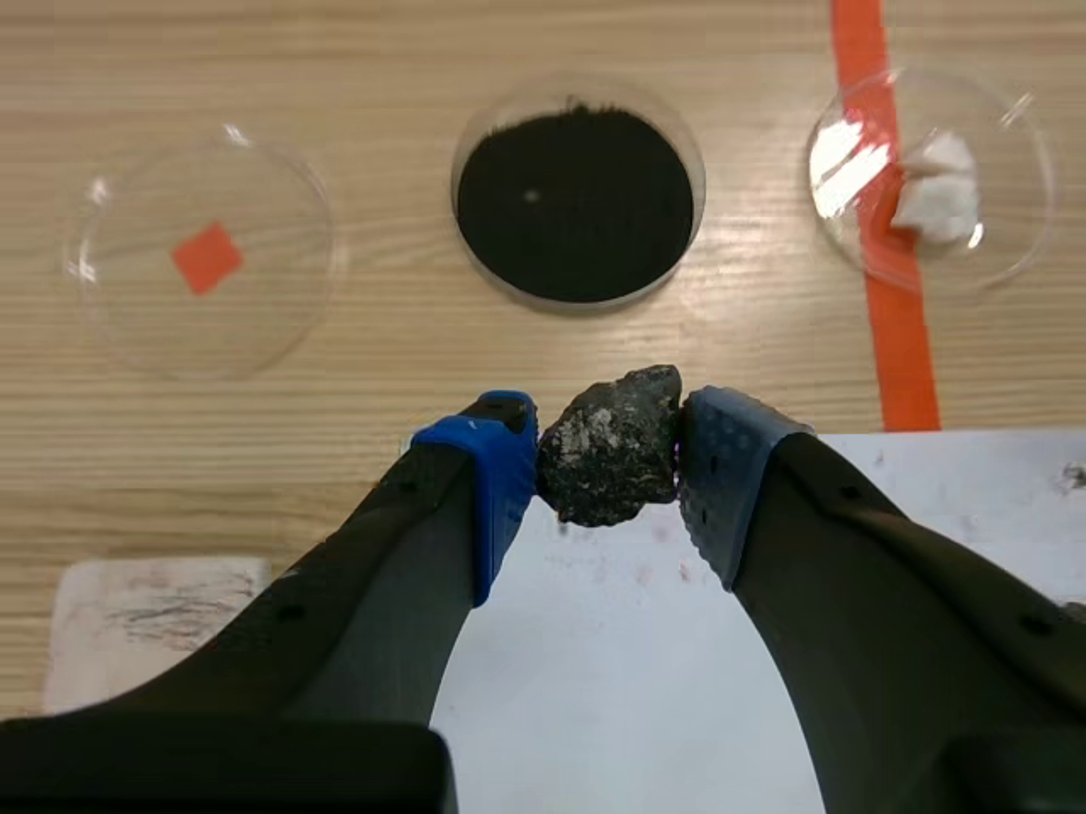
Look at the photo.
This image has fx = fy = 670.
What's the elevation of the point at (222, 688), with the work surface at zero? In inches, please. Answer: Relative to the work surface, the height of the point at (222, 688) is 6.1 inches.
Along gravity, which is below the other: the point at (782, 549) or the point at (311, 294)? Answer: Of the point at (782, 549) and the point at (311, 294), the point at (311, 294) is lower.
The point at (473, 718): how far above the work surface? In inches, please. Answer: Relative to the work surface, the height of the point at (473, 718) is 0.0 inches.
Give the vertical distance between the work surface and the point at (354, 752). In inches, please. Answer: The point at (354, 752) is 6.7 inches above the work surface.
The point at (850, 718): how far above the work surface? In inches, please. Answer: Relative to the work surface, the height of the point at (850, 718) is 5.1 inches.
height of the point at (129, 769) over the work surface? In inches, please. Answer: Relative to the work surface, the height of the point at (129, 769) is 6.7 inches.
